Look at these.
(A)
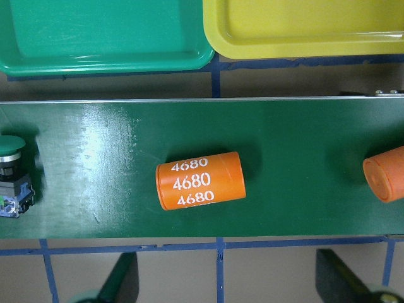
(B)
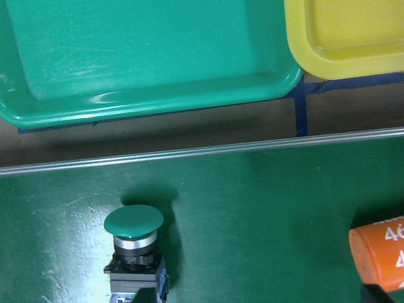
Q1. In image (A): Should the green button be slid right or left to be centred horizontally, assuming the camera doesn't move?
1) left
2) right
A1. 2) right

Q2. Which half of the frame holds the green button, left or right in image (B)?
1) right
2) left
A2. 2) left

